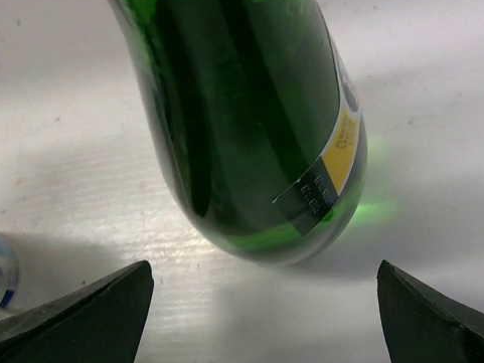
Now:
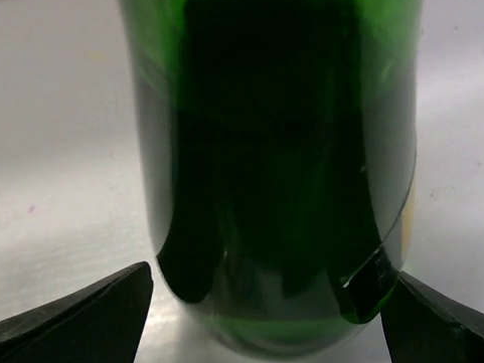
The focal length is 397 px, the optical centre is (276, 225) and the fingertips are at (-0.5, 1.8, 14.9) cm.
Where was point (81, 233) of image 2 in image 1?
[98, 142]
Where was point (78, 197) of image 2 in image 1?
[96, 110]
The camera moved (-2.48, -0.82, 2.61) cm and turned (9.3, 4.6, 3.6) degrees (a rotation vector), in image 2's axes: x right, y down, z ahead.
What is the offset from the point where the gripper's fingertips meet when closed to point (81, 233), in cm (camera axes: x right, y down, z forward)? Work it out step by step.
Same point in image 1: (98, 142)
Lens distortion: small
With the camera's turn undone = (98, 142) rotated by (-9.3, -4.6, -3.6) degrees = (59, 218)
Shift in x = 59 - 81 = -22 px
Pixels from centre = 59 - 276 = -217 px
Depth = (focal length · move right - pixels from centre · move ahead) / shift = (397 · (-2.48) - (-217) · 2.61) / (-22) = (-984.56 - (-566.37)) / (-22) = -418.19 / (-22) = 19.0 cm
Right of the camera ≈ -9.5 cm
Down from the camera ≈ 0.4 cm
Offset = (right, down, depth) - fingertips = (-9.5, 0.4, 19.0) - (-0.5, 1.8, 14.9) = (-9.0, -1.4, 4.1) cm
Would the fingertips close on that exact spot? no
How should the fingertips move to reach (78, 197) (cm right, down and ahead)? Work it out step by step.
Same point in image 1: (96, 110)
Lens distortion: small
With the camera's turn undone = (96, 110) rotated by (-9.3, -4.6, -3.6) degrees = (57, 187)
Shift in x = 57 - 78 = -21 px
Pixels from centre = 57 - 276 = -219 px
Depth = (focal length · move right - pixels from centre · move ahead) / shift = (397 · (-2.48) - (-219) · 2.61) / (-21) = (-984.56 - (-571.59)) / (-21) = -412.97 / (-21) = 19.7 cm
Right of the camera = (x - centre x) · depth / focal length = (78 - 276) · 19.7 / 397 = -9.8 cm
Down from the camera = (y - centre y) · depth / focal length = (197 - 225) · 19.7 / 397 = -1.4 cm
Offset = (right, down, depth) - fingertips = (-9.8, -1.4, 19.7) - (-0.5, 1.8, 14.9) = (-9.3, -3.2, 4.8) cm
Would the fingertips close on that exact spot? no
